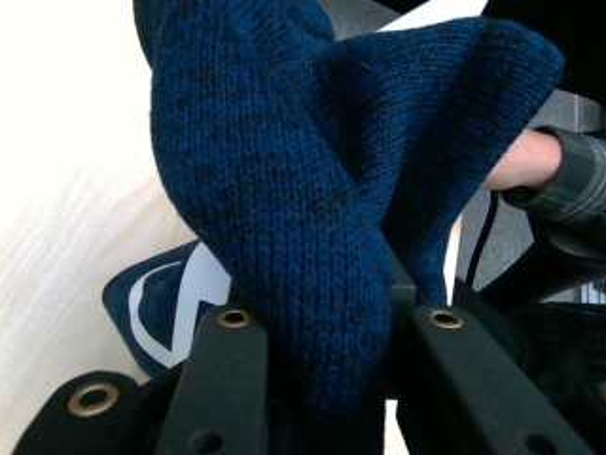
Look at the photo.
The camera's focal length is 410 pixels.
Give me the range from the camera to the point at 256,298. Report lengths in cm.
7.5
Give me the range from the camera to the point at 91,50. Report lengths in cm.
32.5
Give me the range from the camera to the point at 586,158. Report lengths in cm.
33.0
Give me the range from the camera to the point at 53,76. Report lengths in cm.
30.5
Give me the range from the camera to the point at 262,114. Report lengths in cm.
8.0
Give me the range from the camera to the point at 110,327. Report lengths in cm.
25.0
